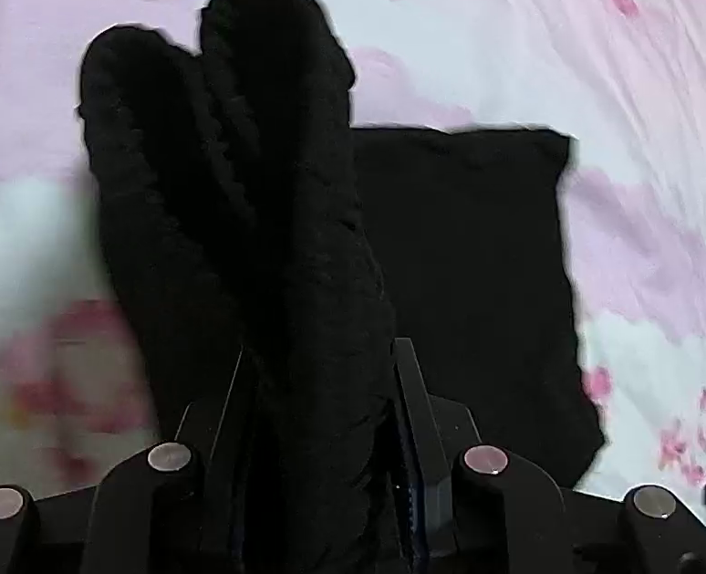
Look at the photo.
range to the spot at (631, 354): 47 cm
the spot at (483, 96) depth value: 39 cm
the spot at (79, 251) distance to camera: 26 cm
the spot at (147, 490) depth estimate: 7 cm
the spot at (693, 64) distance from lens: 56 cm
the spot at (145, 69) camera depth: 13 cm
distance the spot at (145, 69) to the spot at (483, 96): 31 cm
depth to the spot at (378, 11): 33 cm
